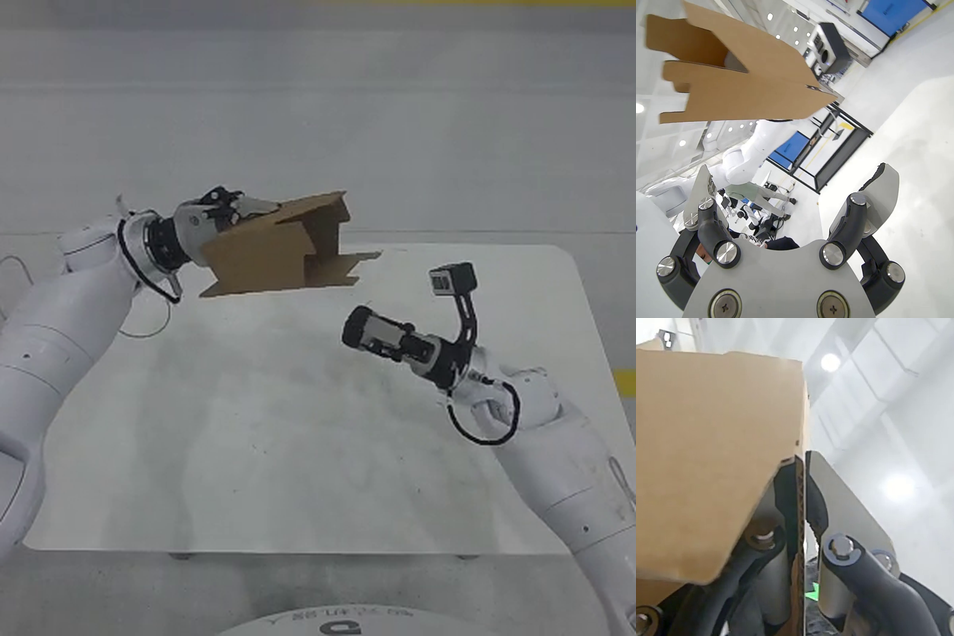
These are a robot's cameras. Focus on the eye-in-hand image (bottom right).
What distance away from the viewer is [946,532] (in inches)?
159.03

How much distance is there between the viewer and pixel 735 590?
0.080 m

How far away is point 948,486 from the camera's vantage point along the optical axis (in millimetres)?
4081

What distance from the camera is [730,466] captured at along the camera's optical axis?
0.287ft

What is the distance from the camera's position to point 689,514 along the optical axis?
0.074 m

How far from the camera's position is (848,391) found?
5247 mm

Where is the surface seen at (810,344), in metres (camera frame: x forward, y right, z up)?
(5.908, 0.279, 2.340)

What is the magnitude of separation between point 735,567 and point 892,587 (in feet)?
0.122

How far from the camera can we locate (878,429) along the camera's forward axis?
15.987ft

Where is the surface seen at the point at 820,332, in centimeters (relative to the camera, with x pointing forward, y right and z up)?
(570.7, 44.1, 246.4)

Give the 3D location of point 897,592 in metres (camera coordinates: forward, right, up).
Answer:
(0.078, 0.023, -0.026)

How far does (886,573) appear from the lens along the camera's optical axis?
0.083m

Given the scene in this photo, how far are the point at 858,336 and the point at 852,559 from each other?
593.0 cm

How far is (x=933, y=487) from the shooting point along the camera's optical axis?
4.222 metres

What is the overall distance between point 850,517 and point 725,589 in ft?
0.131
